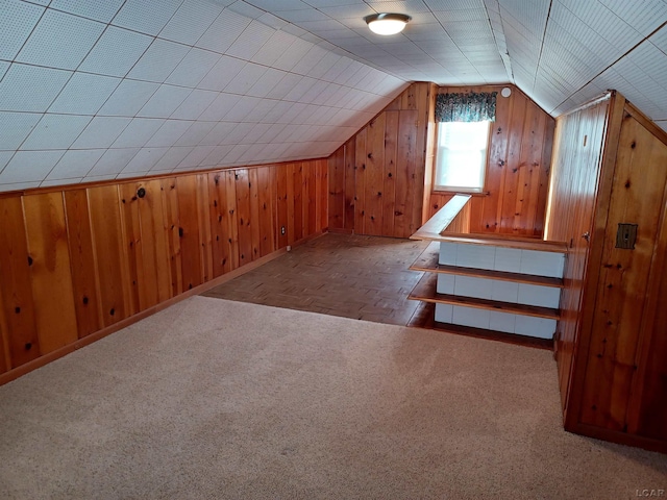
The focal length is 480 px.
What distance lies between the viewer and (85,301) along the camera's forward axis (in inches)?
122

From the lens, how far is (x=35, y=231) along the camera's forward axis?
2.74 metres

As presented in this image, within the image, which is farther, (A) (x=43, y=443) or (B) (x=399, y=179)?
(B) (x=399, y=179)

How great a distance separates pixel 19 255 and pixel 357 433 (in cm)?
207

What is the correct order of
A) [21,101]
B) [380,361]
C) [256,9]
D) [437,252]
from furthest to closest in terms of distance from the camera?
[437,252] > [380,361] > [256,9] > [21,101]

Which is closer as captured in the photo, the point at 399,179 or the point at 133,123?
the point at 133,123

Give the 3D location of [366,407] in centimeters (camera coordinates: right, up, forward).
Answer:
(17, -80, 245)

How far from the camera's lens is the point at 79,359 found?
9.59ft

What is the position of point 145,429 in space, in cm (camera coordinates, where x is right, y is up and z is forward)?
(-88, -84, 225)

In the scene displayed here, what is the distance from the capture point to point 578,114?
3131 millimetres

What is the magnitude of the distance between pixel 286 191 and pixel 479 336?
9.93ft

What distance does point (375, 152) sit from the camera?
6340 millimetres

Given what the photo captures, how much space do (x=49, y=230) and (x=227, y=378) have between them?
1.36 meters

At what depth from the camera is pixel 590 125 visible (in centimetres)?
250

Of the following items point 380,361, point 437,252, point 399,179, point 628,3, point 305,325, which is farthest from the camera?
point 399,179

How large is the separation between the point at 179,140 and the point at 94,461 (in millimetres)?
2105

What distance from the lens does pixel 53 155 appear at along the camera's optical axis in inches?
101

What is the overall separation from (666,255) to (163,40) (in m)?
2.44

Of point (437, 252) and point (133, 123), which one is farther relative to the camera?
point (437, 252)

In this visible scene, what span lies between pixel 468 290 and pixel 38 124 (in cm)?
280

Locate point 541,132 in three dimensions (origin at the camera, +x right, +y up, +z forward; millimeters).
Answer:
(2496, 1408, 5785)

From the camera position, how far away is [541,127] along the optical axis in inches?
227

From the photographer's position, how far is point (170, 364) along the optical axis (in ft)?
9.48
